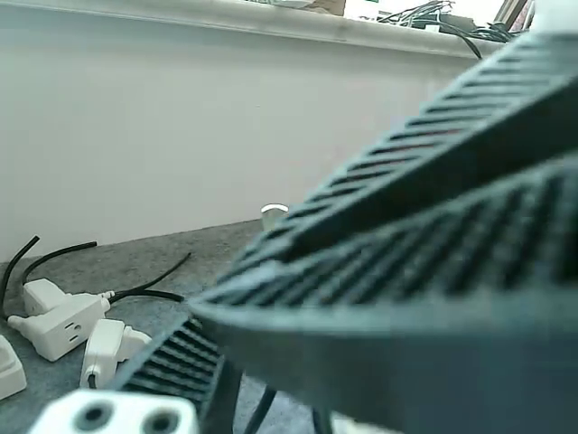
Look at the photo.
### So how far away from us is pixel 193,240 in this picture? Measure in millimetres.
Roughly 509 millimetres from the viewpoint.

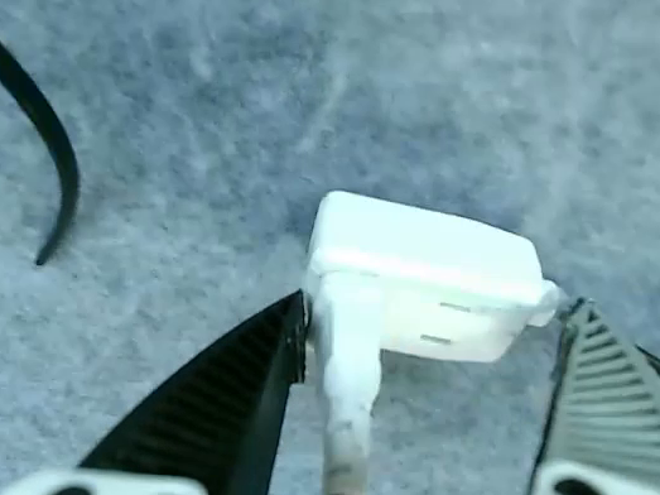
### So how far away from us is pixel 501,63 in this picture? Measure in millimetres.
Roughly 108 millimetres from the viewpoint.

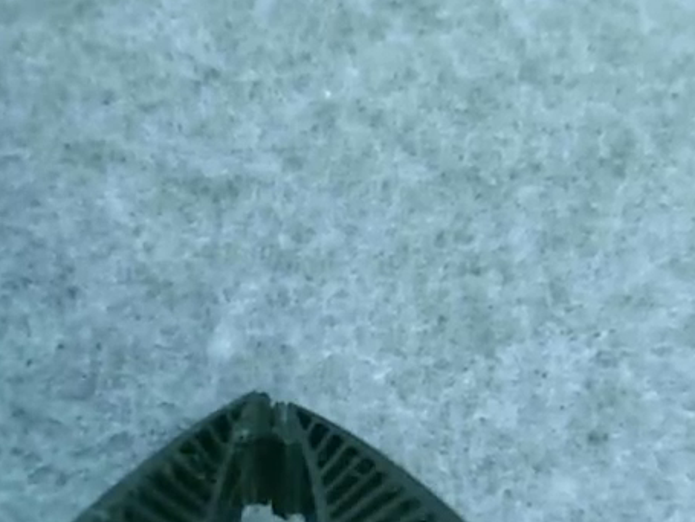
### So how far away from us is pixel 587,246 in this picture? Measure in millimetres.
Roughly 136 millimetres from the viewpoint.

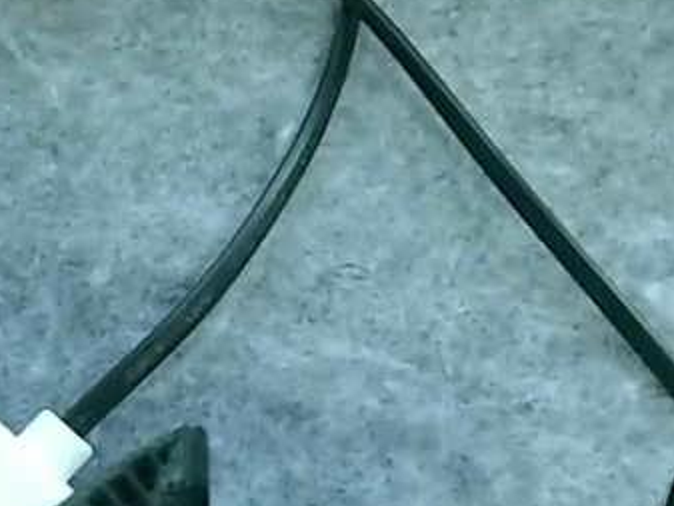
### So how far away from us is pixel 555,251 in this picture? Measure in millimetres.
Roughly 179 millimetres from the viewpoint.

